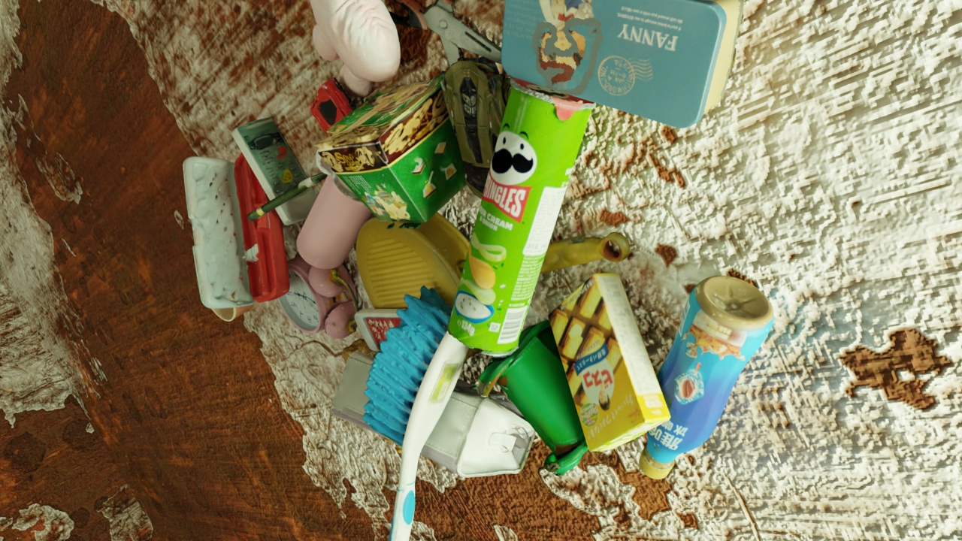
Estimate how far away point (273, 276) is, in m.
0.935
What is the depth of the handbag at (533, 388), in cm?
67.5
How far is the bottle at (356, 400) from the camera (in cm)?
93.0
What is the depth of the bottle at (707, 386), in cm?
59.6
